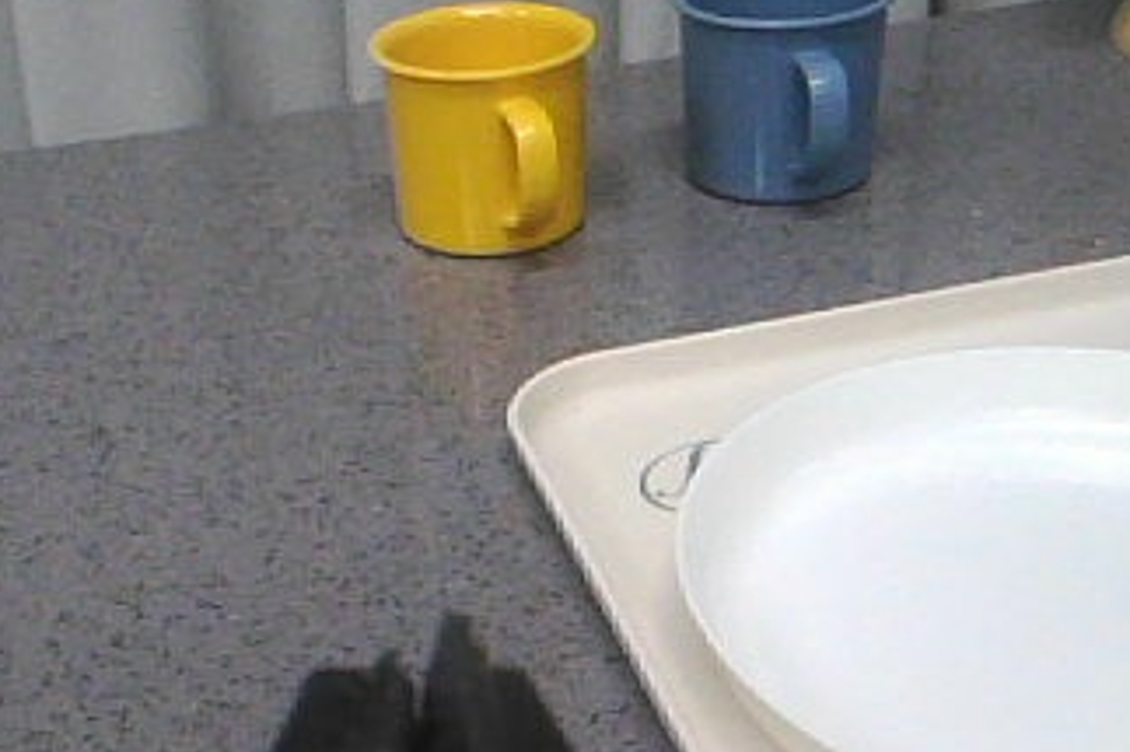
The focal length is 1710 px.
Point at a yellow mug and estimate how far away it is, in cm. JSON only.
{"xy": [481, 75], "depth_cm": 55.9}
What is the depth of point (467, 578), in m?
0.43
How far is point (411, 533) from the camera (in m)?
0.45
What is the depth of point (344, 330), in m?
0.55
